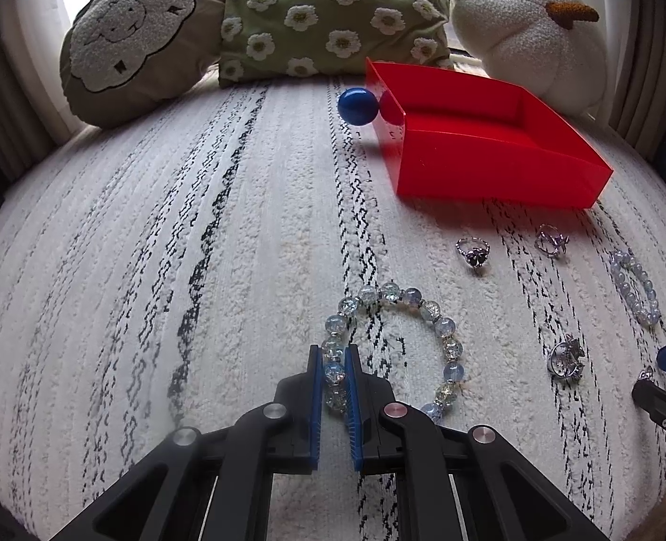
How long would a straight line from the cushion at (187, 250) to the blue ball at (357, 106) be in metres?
Approx. 0.169 meters.
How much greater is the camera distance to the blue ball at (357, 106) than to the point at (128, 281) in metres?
Approx. 0.047 meters.
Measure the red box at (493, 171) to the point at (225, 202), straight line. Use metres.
Approx. 0.191 meters.
